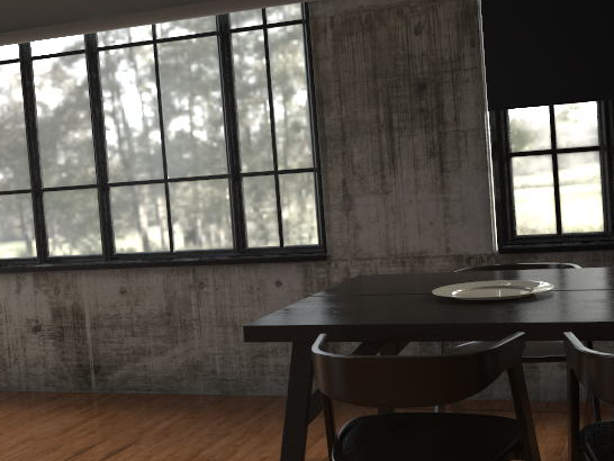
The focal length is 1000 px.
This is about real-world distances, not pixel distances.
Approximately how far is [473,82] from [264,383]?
2574 millimetres

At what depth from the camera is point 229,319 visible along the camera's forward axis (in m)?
7.23

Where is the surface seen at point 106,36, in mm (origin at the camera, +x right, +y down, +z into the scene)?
(-1524, -1473, 7487)

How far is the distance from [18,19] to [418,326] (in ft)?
16.4

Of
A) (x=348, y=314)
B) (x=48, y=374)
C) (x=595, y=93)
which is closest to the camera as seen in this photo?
(x=348, y=314)

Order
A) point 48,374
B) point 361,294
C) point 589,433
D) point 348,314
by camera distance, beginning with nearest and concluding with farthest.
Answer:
point 589,433
point 348,314
point 361,294
point 48,374

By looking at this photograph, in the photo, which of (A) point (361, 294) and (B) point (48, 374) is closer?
(A) point (361, 294)

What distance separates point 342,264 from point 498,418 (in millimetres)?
3088

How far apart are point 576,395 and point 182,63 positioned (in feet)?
15.2

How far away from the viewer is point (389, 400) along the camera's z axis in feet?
10.9

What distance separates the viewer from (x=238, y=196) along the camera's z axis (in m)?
7.21

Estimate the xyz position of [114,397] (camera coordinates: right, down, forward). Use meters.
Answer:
(-1.45, 1.26, 7.47)

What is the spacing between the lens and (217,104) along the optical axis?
7.22 m

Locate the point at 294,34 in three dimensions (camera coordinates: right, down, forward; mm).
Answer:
(-92, -1376, 6974)

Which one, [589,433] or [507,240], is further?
[507,240]

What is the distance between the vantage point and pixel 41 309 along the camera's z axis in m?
7.78

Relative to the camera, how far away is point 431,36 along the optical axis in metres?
6.55

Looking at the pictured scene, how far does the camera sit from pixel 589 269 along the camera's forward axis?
509cm

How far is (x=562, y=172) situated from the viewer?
6443 mm

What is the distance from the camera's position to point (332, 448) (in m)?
3.84

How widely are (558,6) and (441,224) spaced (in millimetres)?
1561

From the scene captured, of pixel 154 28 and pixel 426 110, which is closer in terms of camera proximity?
pixel 426 110

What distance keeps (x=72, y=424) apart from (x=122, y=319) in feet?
3.45
